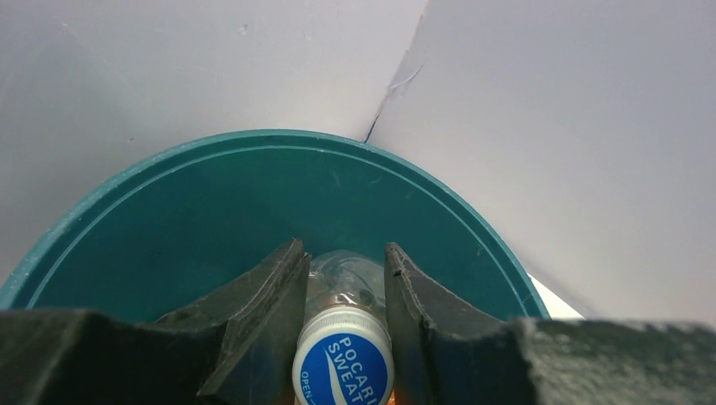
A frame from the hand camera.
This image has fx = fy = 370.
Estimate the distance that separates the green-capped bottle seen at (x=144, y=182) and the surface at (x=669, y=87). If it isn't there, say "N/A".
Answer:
N/A
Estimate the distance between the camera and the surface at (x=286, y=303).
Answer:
0.10 metres
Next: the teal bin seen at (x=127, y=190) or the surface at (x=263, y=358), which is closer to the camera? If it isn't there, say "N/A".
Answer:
The surface at (x=263, y=358)
